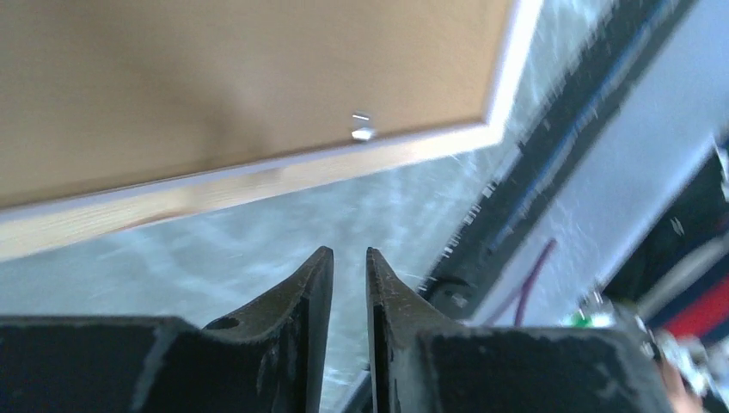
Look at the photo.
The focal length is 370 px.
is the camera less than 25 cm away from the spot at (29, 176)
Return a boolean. True
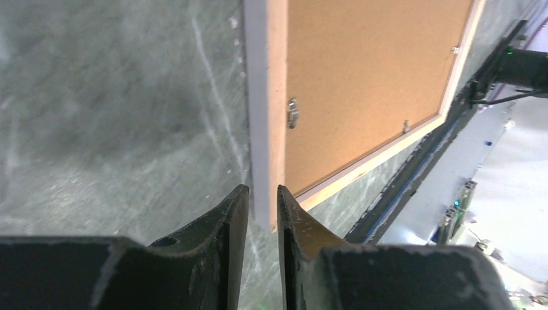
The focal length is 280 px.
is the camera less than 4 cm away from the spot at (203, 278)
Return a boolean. False
